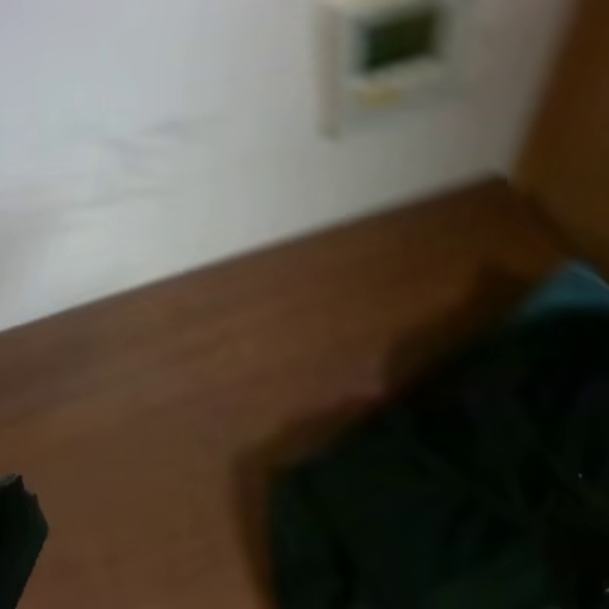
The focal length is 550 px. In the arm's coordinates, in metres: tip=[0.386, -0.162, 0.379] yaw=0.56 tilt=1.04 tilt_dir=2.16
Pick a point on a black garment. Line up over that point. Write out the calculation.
Black garment: pixel (503, 498)
Spot straight below the gripper: below the picture
Error right in the picture ≈ 0.141 m
Error up in the picture ≈ 0.087 m
Picture right, in the arm's axes = (cos(yaw), sin(yaw)) = (cos(0.56), sin(0.56)) = (0.847, 0.531)
Picture up, in the arm's axes = (-sin(yaw), cos(yaw)) = (-0.531, 0.847)
Move = error right × picture right + error up × picture up = 0.141 × (0.847, 0.531) + 0.087 × (-0.531, 0.847) = (0.073, 0.149) m
New position = tip + move = (0.386, -0.162) + (0.073, 0.149) = (0.459, -0.013) m
Length of the move = √(0.073² + 0.149²) = 0.166 m
Lined up before the move (within 0.02 m)? 0.166 ≥ 0.02, so no
